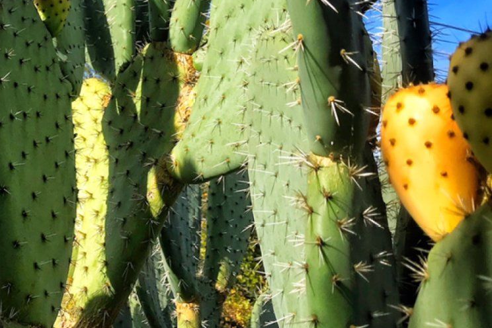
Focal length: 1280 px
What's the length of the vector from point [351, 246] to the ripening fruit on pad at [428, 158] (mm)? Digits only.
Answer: 79
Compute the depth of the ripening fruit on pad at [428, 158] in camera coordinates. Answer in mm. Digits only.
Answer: 699
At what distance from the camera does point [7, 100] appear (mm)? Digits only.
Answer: 975
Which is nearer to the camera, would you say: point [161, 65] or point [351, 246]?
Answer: point [351, 246]
